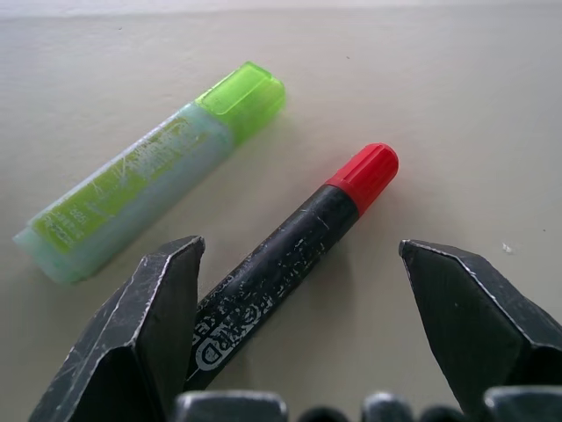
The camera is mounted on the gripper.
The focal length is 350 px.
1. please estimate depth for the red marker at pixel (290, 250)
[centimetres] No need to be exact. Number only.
11
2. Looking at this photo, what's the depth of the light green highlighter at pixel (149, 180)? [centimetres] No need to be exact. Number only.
12
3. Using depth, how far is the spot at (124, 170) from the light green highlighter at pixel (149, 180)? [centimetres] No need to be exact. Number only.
1
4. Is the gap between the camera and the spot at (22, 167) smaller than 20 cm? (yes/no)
yes
